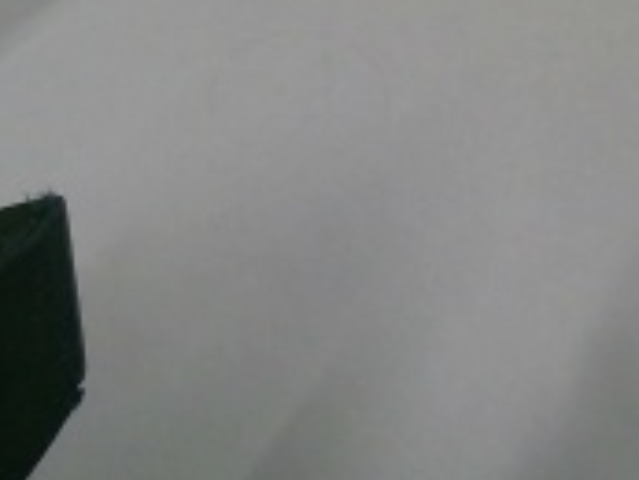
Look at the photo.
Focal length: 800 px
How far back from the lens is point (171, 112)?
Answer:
About 6.9 in.
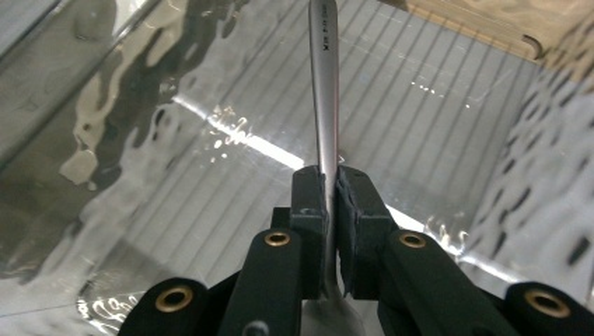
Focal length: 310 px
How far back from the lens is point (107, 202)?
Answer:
About 5.2 in.
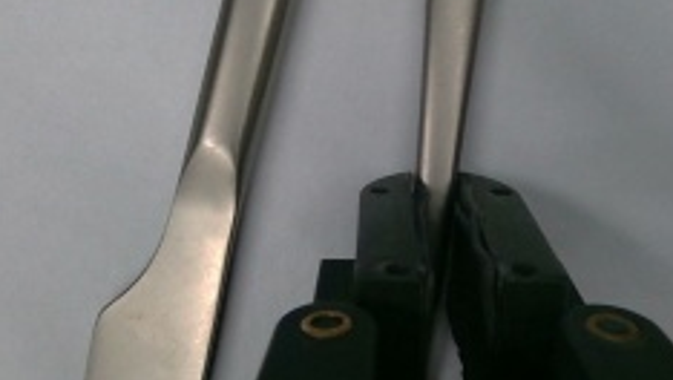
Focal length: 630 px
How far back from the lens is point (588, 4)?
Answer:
About 4.0 in.
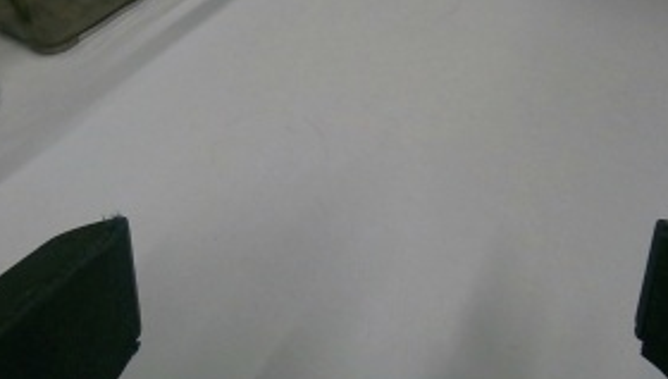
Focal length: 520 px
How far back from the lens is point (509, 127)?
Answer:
About 7.7 in.
